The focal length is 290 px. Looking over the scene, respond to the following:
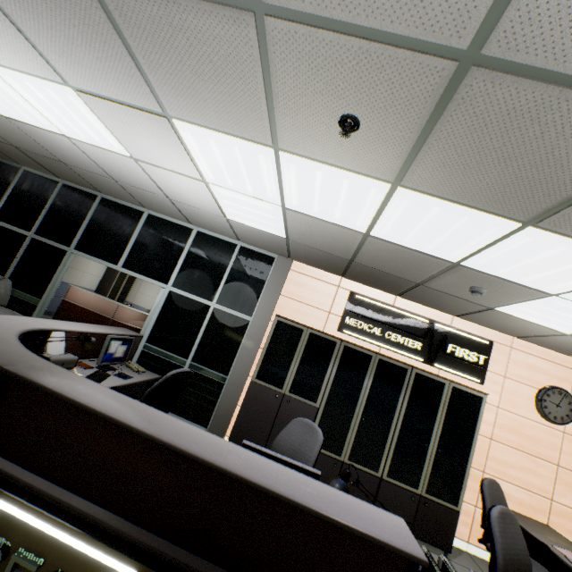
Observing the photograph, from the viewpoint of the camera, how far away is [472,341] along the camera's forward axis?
15.6 ft

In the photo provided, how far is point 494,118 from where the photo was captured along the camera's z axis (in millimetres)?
1459

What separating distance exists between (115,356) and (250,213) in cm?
249

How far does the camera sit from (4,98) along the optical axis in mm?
3309

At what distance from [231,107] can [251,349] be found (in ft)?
12.3

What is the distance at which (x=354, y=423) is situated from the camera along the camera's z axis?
4133 mm

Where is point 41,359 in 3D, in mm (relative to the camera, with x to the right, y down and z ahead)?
(-1573, 475, 1841)

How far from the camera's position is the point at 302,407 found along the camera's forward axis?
4.21 meters

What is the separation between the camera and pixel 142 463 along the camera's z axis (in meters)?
1.47

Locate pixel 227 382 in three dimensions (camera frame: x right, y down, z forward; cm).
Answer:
(-99, 163, 485)

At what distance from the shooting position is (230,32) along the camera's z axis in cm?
154

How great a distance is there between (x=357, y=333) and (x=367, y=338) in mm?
192

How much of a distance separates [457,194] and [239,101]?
1683 mm

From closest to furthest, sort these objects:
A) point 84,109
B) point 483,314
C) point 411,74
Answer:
point 411,74 → point 84,109 → point 483,314

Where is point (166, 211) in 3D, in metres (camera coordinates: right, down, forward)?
(-2.19, -1.37, 5.25)

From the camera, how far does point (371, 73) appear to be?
1.47 m

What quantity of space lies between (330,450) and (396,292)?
2647mm

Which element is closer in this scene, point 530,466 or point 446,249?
point 446,249

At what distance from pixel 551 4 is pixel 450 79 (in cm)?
40

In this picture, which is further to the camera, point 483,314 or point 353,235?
point 483,314

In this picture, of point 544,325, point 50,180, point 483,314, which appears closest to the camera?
point 544,325

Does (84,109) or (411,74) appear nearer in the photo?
(411,74)

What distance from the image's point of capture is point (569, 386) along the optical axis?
15.1 feet
